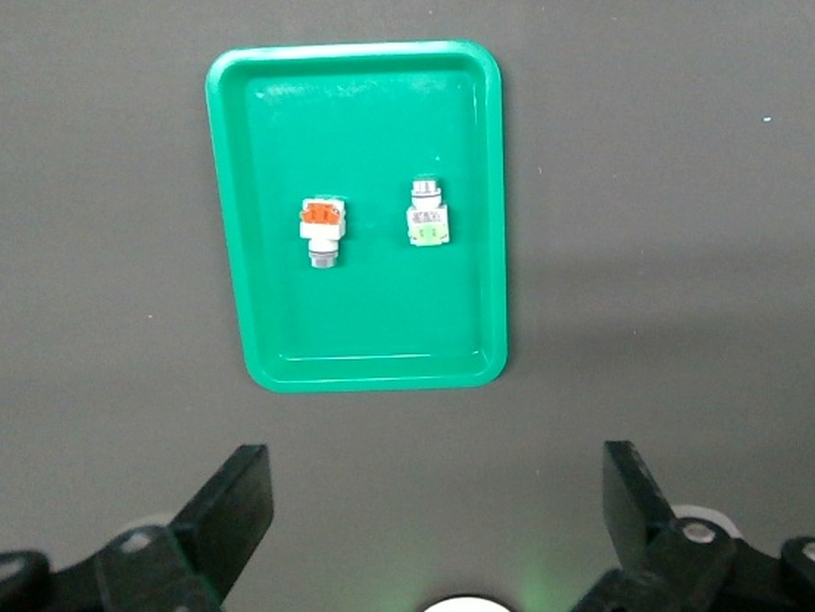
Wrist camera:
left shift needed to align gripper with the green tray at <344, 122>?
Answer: Yep
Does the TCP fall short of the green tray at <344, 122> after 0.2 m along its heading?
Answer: Yep
